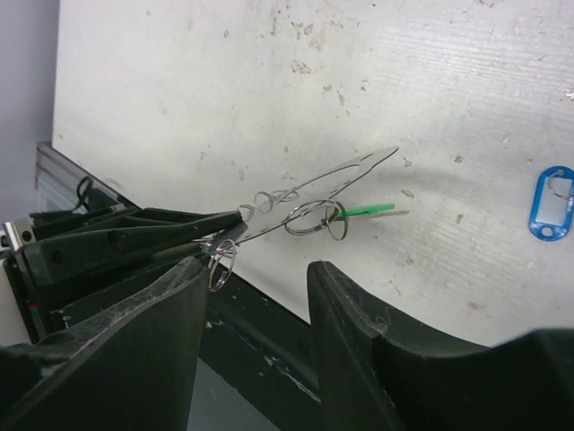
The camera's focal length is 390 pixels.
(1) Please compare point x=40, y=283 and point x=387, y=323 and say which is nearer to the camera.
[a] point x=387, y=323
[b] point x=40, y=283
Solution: a
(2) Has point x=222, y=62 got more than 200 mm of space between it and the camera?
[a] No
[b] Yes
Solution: b
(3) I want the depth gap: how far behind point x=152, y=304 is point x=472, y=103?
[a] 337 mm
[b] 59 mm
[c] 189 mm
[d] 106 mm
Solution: c
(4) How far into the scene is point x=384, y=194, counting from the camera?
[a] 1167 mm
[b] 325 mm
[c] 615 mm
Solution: b
